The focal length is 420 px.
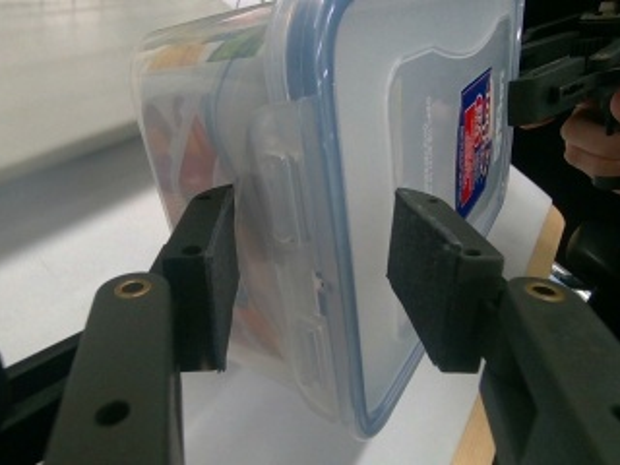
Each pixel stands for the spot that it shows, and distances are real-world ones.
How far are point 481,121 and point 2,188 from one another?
0.807 ft

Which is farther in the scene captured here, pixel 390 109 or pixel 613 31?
pixel 613 31

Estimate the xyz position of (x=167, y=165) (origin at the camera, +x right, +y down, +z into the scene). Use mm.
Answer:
(-50, -24, 144)

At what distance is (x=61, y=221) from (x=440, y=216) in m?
0.195

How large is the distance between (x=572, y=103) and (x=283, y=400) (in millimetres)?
203

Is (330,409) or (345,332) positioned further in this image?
(330,409)

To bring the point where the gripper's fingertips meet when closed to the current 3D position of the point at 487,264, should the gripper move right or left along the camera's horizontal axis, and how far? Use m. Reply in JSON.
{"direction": "right", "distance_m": 0.029}

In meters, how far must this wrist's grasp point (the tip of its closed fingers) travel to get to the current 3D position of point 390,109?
0.052

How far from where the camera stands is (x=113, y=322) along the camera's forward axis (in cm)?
6.5

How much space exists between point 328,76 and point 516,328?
6.1 centimetres

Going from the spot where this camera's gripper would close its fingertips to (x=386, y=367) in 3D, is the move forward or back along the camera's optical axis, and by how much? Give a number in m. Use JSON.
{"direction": "forward", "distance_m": 0.038}

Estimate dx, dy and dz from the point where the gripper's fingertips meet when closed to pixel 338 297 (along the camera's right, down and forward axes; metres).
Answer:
(0.003, 0.010, -0.005)

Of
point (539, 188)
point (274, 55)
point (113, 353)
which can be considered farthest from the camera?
point (539, 188)

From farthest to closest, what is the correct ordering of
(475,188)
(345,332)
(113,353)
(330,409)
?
1. (475,188)
2. (330,409)
3. (345,332)
4. (113,353)

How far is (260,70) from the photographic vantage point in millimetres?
97

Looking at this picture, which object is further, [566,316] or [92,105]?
[92,105]

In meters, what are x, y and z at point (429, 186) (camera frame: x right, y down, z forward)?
(0.049, -0.019, 0.177)

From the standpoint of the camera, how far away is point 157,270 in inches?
3.15

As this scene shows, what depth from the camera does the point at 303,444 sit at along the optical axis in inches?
7.74

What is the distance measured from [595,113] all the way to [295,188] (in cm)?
26.3

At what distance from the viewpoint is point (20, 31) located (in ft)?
0.855

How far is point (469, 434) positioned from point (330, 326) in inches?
7.06

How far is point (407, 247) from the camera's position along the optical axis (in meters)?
0.102

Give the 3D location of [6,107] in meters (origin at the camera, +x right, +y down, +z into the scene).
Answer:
(-0.166, -0.069, 0.219)

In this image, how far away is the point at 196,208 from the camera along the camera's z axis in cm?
9.8

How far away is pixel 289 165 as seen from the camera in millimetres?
99

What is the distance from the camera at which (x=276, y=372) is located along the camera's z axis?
0.495ft
